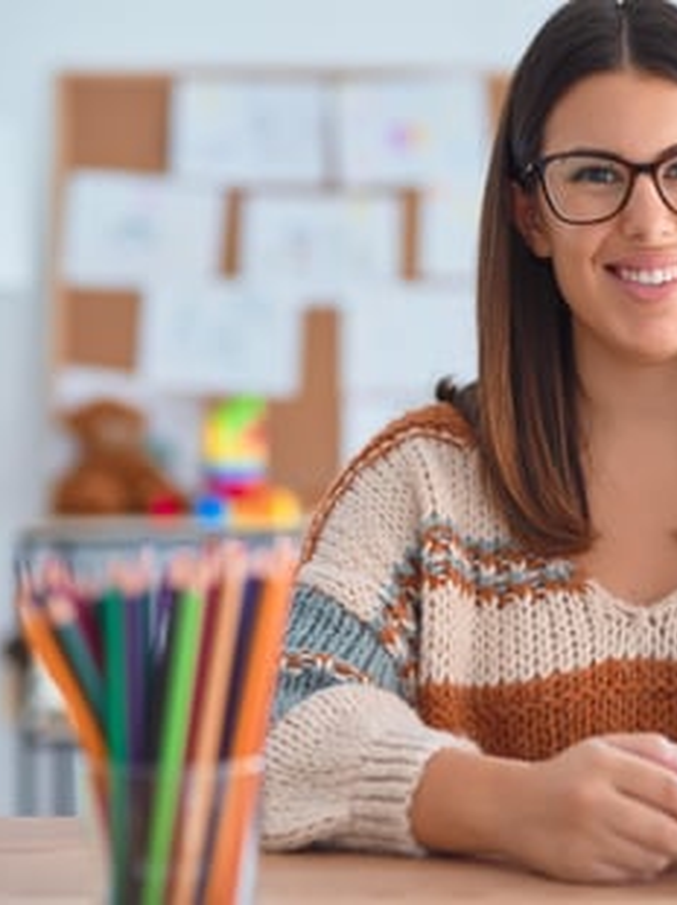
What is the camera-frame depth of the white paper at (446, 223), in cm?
423.4
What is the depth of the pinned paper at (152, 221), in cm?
421.3
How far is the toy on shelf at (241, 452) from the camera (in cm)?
410.5
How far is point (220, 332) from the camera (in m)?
4.21
